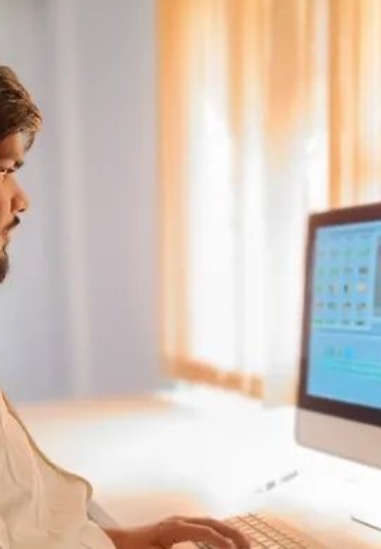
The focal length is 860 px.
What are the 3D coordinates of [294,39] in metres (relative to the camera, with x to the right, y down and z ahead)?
(0.26, -0.58, 2.22)

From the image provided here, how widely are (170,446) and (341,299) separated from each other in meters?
0.62

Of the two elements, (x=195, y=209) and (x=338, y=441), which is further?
(x=195, y=209)

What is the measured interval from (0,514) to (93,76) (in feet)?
11.7

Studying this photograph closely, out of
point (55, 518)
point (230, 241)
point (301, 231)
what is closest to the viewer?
point (55, 518)

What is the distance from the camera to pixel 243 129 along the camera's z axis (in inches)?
101

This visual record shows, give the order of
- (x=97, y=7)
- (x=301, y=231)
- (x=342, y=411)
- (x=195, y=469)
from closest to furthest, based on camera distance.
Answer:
(x=342, y=411) < (x=195, y=469) < (x=301, y=231) < (x=97, y=7)

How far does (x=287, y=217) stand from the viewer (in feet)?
7.48

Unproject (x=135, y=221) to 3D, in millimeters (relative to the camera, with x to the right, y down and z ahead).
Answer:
(-234, -218, 3689)

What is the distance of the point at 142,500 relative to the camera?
1.39 m

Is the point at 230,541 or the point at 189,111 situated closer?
the point at 230,541

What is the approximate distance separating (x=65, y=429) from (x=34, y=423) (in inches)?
5.4

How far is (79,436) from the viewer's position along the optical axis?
6.52 feet

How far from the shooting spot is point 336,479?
1475mm

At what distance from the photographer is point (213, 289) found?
285 cm

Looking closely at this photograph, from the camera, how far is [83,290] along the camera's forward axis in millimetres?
4439

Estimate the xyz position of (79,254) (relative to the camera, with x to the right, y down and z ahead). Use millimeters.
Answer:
(-574, -100, 4467)

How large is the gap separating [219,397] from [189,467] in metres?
1.20

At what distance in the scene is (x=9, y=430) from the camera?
0.98 meters

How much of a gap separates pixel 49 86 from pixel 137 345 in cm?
166

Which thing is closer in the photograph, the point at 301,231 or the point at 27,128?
the point at 27,128

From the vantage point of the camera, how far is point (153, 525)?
1140mm

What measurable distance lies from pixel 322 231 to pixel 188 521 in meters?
0.58
